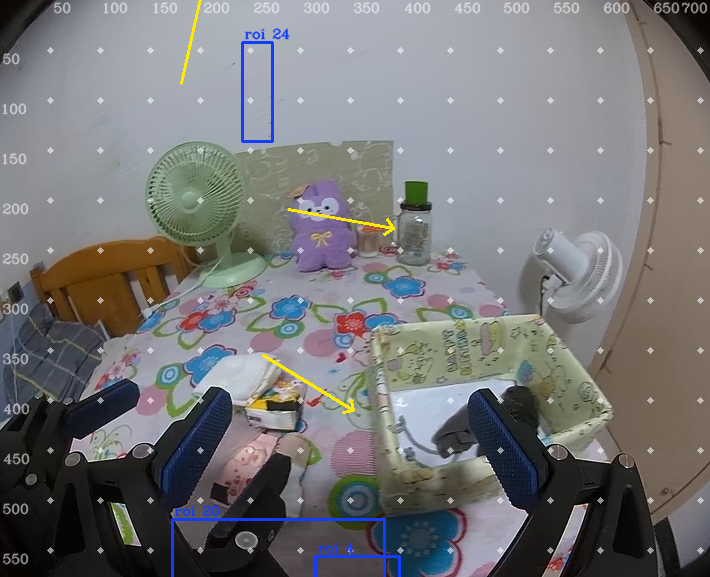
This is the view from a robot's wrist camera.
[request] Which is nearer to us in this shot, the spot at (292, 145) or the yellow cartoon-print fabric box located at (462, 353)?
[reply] The yellow cartoon-print fabric box located at (462, 353)
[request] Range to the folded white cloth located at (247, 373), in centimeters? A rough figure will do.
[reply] 28 cm
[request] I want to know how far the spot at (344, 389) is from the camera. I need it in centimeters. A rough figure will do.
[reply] 33 cm
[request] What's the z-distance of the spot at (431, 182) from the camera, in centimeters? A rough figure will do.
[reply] 70 cm
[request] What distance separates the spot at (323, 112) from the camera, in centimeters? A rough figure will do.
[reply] 60 cm
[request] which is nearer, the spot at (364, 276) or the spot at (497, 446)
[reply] The spot at (497, 446)
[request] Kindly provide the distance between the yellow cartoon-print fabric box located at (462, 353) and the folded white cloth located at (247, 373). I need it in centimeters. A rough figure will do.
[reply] 23 cm
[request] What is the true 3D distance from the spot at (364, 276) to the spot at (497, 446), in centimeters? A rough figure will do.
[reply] 53 cm
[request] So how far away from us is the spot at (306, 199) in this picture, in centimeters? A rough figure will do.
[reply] 64 cm
